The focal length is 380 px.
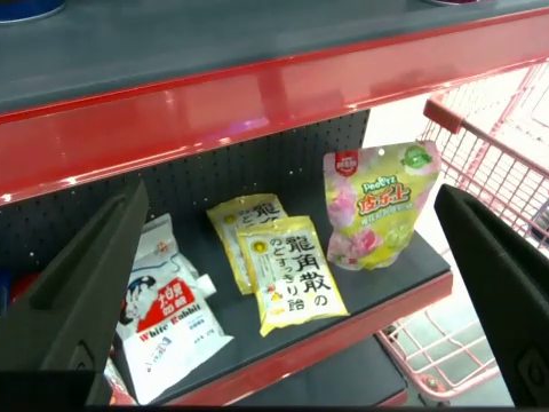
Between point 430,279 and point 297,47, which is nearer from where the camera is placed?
point 297,47

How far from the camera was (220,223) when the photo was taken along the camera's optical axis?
25.65 inches

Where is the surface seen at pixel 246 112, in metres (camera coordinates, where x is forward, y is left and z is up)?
(0.213, 0.016, 0.053)

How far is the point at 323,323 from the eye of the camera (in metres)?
0.541

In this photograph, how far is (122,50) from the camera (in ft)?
0.705

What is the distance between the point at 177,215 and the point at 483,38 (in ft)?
1.716

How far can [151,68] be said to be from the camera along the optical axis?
19.5 cm

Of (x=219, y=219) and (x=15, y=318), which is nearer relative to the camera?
(x=15, y=318)

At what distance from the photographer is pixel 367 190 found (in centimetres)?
53.3

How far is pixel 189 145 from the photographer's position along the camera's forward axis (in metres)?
0.205

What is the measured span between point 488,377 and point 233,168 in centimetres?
78.6

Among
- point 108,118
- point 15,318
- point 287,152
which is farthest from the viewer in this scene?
point 287,152

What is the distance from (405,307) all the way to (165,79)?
1.758 ft

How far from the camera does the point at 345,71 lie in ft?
0.752

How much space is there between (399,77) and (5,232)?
58.0 cm

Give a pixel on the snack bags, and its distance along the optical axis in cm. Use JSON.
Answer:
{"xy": [294, 275], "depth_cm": 57.1}

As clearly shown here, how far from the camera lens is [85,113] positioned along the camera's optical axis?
0.591 feet

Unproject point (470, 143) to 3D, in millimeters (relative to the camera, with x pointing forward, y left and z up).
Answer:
(601, -311, 99)
